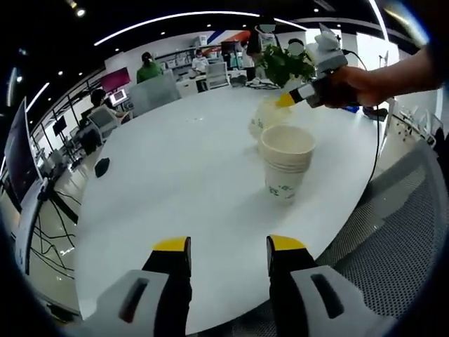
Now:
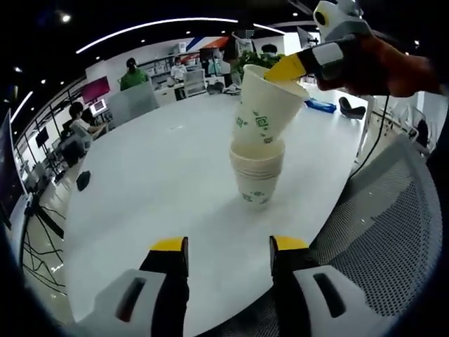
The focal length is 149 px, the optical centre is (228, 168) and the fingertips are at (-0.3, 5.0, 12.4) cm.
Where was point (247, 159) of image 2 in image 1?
[279, 151]
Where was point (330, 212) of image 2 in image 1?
[351, 212]
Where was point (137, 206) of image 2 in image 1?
[156, 196]
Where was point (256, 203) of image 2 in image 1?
[282, 197]
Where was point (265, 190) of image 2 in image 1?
[293, 185]
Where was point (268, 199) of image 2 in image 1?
[294, 194]
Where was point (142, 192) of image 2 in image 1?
[162, 182]
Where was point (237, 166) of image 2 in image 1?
[270, 157]
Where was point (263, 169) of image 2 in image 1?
[292, 162]
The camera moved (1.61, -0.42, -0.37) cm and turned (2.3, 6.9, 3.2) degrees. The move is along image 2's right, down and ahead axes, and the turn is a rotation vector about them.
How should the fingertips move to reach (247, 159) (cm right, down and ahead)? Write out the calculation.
In image 1: (279, 151)
Lens distortion: too large to triangulate
Depth by eye ≈ 17.5 cm
Right of the camera = (x - centre x) * depth / focal length = (247 - 228) * 17.5 / 149 = 2.2 cm
Down from the camera = (y - centre y) * depth / focal length = (159 - 168) * 17.5 / 149 = -1.1 cm
Offset = (right, down, depth) - fingertips = (2.2, -1.1, 17.5) - (-0.3, 5.0, 12.4) = (2.5, -6.1, 5.1) cm
Between the fingers? no
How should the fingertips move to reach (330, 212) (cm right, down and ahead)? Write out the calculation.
In image 1: (351, 212)
Lens distortion: too large to triangulate
Depth by eye ≈ 20.7 cm
Right of the camera ≈ 18.0 cm
Down from the camera ≈ 7.7 cm
Offset = (right, down, depth) - fingertips = (18.0, 7.7, 20.7) - (-0.3, 5.0, 12.4) = (18.3, 2.7, 8.3) cm
Between the fingers? no
